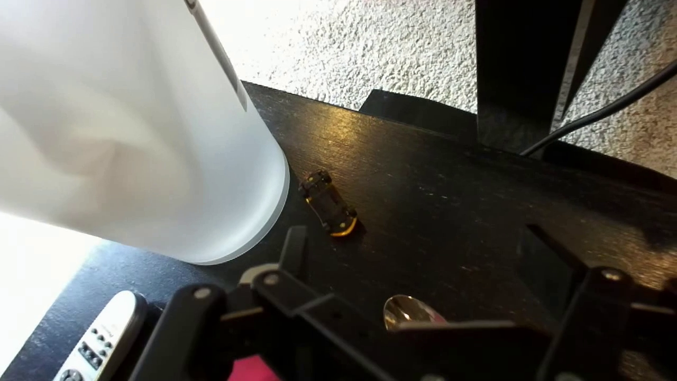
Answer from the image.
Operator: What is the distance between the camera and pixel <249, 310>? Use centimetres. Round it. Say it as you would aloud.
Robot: eleven centimetres
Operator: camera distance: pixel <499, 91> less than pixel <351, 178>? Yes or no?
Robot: no
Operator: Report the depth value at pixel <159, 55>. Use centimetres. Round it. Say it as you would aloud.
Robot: twenty-two centimetres
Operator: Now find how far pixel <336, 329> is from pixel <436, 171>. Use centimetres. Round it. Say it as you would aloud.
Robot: twenty-eight centimetres
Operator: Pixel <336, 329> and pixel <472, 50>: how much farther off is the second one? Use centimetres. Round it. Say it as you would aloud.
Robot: eighty-three centimetres
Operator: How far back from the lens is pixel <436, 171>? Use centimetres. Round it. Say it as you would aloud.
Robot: thirty-five centimetres
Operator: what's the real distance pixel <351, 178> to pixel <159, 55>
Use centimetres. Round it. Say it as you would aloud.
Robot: twenty centimetres
